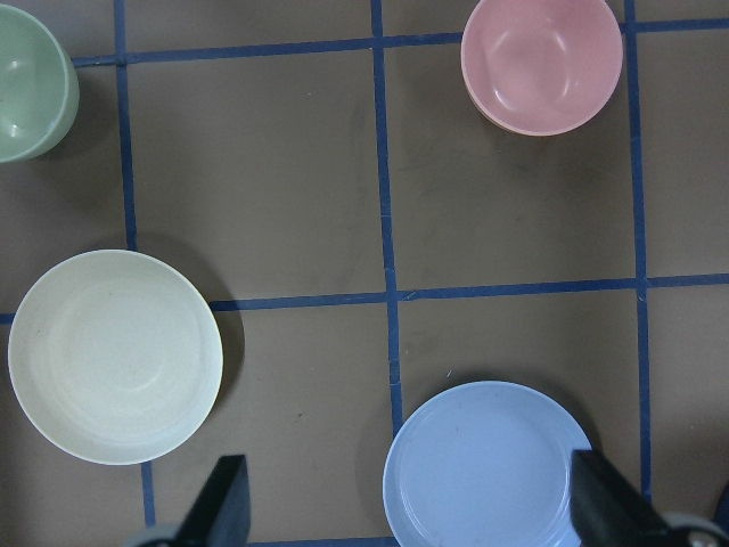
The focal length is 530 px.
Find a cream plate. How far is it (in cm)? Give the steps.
Location: (114, 356)
Endpoints: (115, 250), (115, 465)
Apparent size = 465 - 250 = 215 px
Actual size ≈ 20.5 cm
Depth = focal length · actual size / apparent size = 530 · 20.5 / 215 = 50.5 cm
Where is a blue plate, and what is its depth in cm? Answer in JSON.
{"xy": [491, 467], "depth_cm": 51.0}
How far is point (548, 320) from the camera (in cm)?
50.8
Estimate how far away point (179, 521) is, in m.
0.517
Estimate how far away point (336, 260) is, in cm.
50.7
